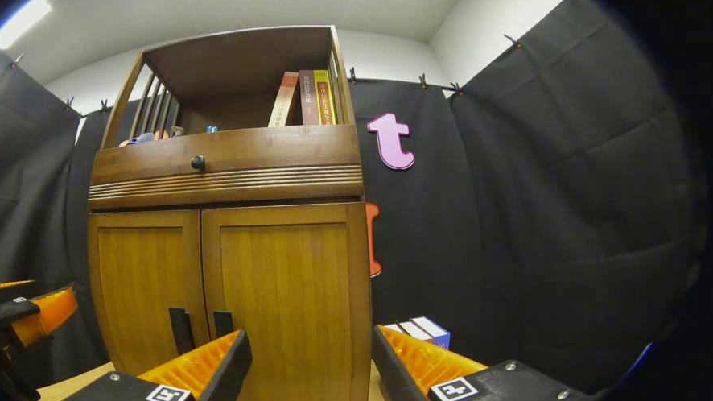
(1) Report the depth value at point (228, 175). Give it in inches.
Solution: Its depth is about 16.1 in.
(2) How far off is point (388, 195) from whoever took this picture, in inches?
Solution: The depth is 38.2 in.
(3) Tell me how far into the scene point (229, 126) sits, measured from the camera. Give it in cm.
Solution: It's 80.5 cm away.
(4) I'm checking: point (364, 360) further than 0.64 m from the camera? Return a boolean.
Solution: false
